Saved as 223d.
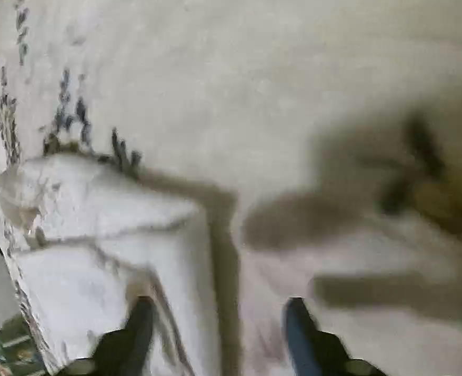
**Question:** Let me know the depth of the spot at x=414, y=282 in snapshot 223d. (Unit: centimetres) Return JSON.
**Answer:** {"value_cm": 11}

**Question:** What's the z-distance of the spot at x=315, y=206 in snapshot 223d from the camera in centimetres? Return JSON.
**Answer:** {"value_cm": 13}

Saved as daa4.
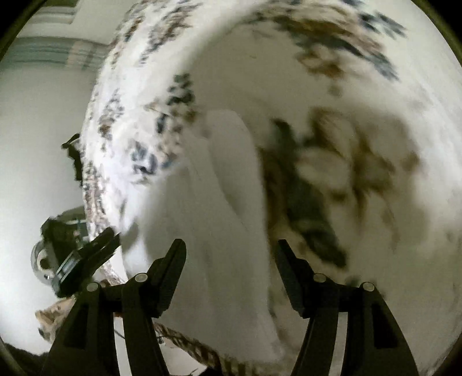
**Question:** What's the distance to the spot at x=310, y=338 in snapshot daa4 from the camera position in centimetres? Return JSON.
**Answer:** {"value_cm": 4}

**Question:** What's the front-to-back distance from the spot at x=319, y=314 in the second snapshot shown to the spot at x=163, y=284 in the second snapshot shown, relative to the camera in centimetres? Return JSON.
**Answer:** {"value_cm": 2}

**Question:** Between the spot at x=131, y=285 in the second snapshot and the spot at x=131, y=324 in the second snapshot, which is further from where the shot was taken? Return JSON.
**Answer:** {"value": "spot at x=131, y=285 in the second snapshot"}

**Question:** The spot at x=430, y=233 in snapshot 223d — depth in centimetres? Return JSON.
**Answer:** {"value_cm": 10}

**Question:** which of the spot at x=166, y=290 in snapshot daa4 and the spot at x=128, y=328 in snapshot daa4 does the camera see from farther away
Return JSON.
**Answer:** {"value": "spot at x=166, y=290 in snapshot daa4"}

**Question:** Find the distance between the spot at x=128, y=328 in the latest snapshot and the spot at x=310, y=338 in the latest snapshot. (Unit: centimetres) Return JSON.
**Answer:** {"value_cm": 6}

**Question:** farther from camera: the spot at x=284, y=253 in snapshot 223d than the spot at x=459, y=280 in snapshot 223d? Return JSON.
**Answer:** {"value": true}

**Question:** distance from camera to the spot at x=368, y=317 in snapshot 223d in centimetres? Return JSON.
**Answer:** {"value_cm": 12}

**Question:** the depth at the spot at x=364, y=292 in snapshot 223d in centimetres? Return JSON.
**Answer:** {"value_cm": 12}

